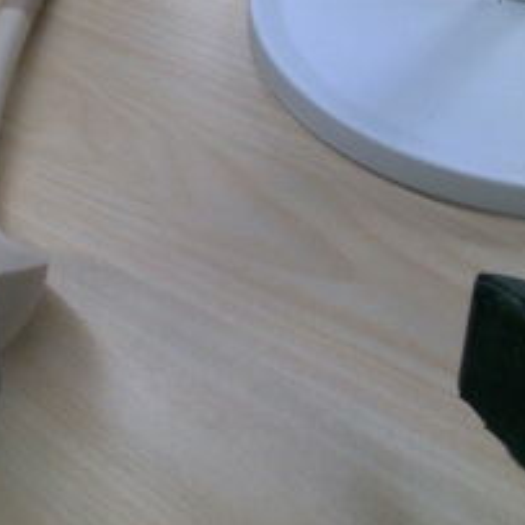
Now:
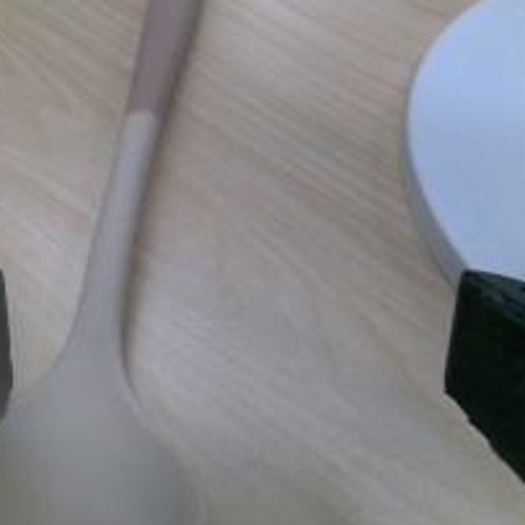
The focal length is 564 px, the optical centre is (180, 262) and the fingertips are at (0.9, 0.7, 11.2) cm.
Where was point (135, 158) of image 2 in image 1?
[2, 44]
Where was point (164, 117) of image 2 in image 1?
[35, 20]
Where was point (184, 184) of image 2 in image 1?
[54, 73]
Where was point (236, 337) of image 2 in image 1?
[98, 180]
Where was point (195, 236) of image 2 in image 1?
[62, 110]
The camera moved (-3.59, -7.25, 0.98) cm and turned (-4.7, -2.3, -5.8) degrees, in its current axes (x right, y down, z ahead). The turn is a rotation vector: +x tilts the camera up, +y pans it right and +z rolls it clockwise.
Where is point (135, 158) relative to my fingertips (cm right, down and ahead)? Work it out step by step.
Match in image 1: (2, 44)
Lens distortion: small
With the camera's turn undone = (2, 44) rotated by (4.7, 2.3, 5.8) degrees = (46, -25)
Shift in y = -25 - 158 = -183 px
Pixels from centre = -25 - 262 = -287 px
Depth = (focal length * move down - pixels from centre * move ahead) / shift = (564 * (-7.25) - (-287) * 0.98) / (-183) = (-4089 - (-281.26)) / (-183) = -3807.74 / (-183) = 20.8 cm
Right of the camera = (x - centre x) * depth / focal length = (135 - 180) * 20.8 / 564 = -1.7 cm
Down from the camera = (y - centre y) * depth / focal length = (158 - 262) * 20.8 / 564 = -3.8 cm
From the fingertips = (right, down, depth) - fingertips = (-1.7, -3.8, 20.8) - (0.9, 0.7, 11.2) = (-2.6, -4.5, 9.6) cm
Between the fingers? no
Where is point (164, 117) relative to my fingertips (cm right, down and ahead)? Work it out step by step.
Match in image 1: (35, 20)
Lens distortion: small
With the camera's turn undone = (35, 20) rotated by (4.7, 2.3, 5.8) degrees = (82, -47)
Shift in y = -47 - 117 = -164 px
Pixels from centre = -47 - 262 = -309 px
Depth = (focal length * move down - pixels from centre * move ahead) / shift = (564 * (-7.25) - (-309) * 0.98) / (-164) = (-4089 - (-302.82)) / (-164) = -3786.18 / (-164) = 23.1 cm
Right of the camera = (x - centre x) * depth / focal length = (164 - 180) * 23.1 / 564 = -0.7 cm
Down from the camera = (y - centre y) * depth / focal length = (117 - 262) * 23.1 / 564 = -5.9 cm
From the fingertips = (right, down, depth) - fingertips = (-0.7, -5.9, 23.1) - (0.9, 0.7, 11.2) = (-1.6, -6.6, 11.9) cm
Between the fingers? no
